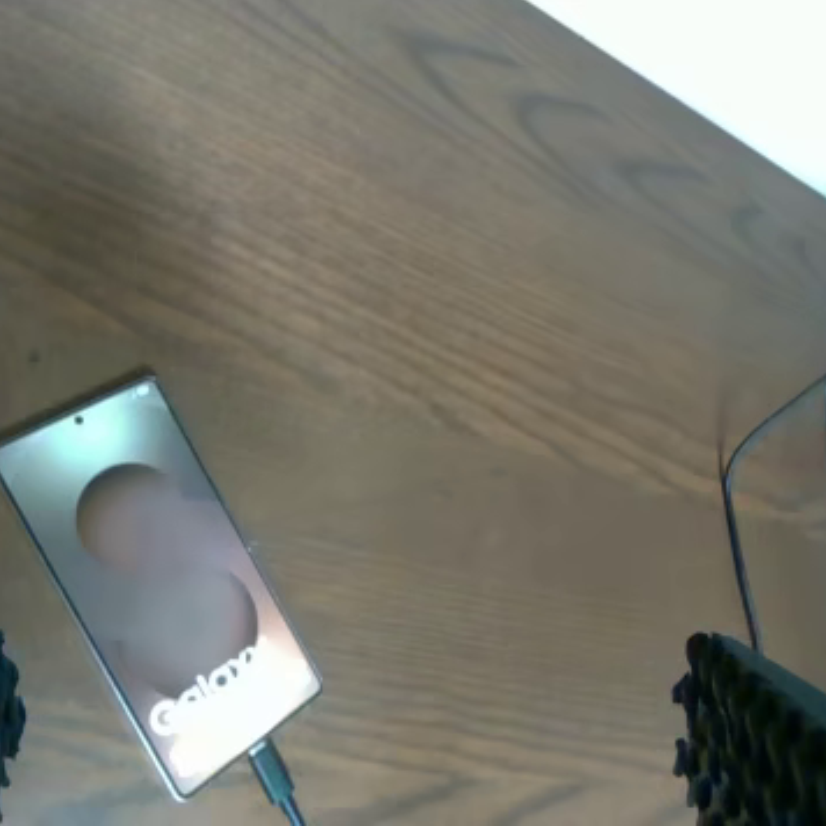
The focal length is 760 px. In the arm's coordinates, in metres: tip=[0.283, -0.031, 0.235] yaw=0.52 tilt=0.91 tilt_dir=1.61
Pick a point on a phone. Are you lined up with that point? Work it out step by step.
Phone: at (170, 602)
Going straight down, the gripper lands at: (39, 660)
Error right in the picture ~ 0.047 m
Error up in the picture ~ 0.024 m
Picture right, in the arm's axes = (cos(yaw), sin(yaw)) = (cos(0.52), sin(0.52)) = (0.868, 0.497)
Picture up, in the arm's axes = (-sin(yaw), cos(yaw)) = (-0.497, 0.868)
Move = error right * picture right + error up * picture up = 0.047 * (0.868, 0.497) + 0.024 * (-0.497, 0.868) = (0.029, 0.044) m
Goal = tip + move = (0.283, -0.031) + (0.029, 0.044) = (0.312, 0.013) m
Distance to move = sqrt(0.029**2 + 0.044**2) = 0.053 m
Lined up (within 0.02 m)? 0.053 >= 0.02, so no
